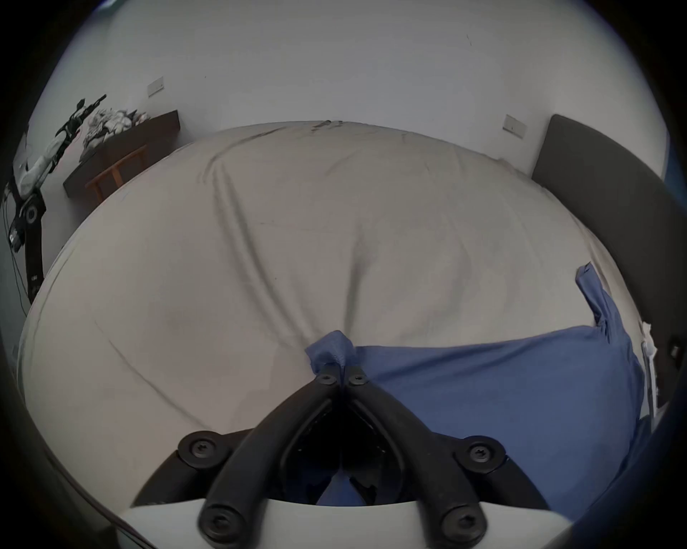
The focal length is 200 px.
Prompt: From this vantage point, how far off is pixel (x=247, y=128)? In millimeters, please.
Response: 740 mm.

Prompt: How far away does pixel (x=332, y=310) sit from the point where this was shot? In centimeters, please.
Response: 15.6 cm.

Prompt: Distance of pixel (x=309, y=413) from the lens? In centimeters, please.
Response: 6.2 cm.

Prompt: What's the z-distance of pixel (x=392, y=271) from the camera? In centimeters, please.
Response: 18.8 cm.

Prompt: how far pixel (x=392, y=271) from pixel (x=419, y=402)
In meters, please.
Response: 0.117 m.

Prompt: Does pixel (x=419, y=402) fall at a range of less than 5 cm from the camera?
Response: No.

